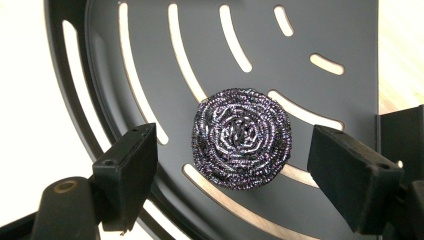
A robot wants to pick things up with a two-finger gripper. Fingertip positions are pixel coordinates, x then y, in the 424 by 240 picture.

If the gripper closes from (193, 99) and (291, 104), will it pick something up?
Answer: Yes

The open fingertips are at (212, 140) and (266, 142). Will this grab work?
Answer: No

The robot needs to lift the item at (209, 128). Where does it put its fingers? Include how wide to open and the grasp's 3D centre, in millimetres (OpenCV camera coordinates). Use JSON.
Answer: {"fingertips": [[220, 83], [258, 197]], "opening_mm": 79, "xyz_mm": [18, 12, 144]}

